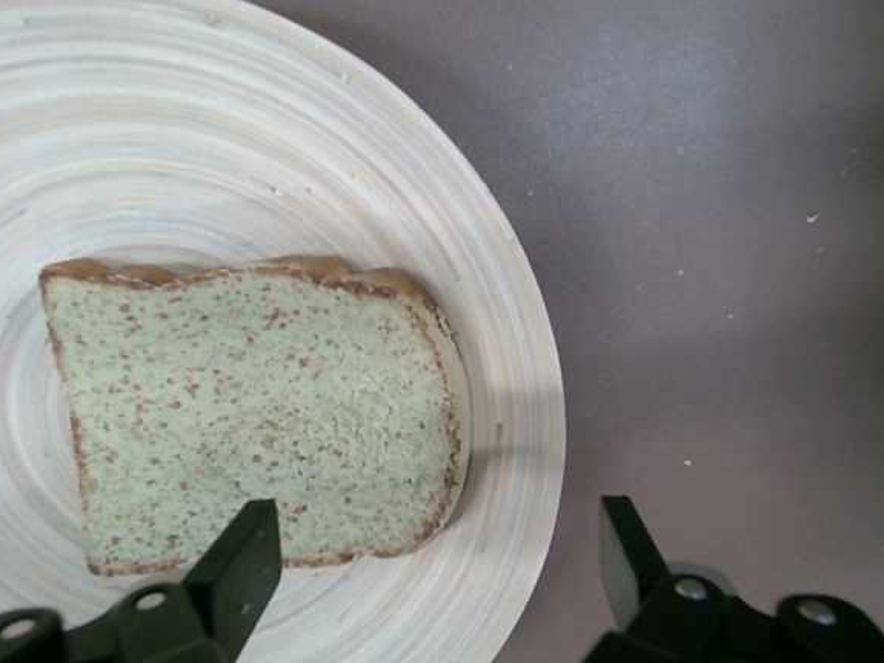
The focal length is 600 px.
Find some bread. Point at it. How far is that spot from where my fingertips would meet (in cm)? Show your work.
Where the fingertips would meet: at (439, 513), depth: about 16.4 cm
Bread: at (299, 382), depth: about 20.1 cm
Forward = object depth - fingertip depth = 20.1 - 16.4 = 3.7 cm
Right of the fingertips: about -5.0 cm
Down from the fingertips: about -3.1 cm
Total distance = sqrt(forward^2 + right^2 + down^2) = sqrt(3.7^2 + (-5.0)^2 + (-3.1)^2) = 6.9 cm
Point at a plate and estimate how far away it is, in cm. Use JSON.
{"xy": [172, 125], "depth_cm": 18.9}
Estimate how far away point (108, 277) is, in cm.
19.2
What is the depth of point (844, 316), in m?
0.237
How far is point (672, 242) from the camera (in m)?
0.232
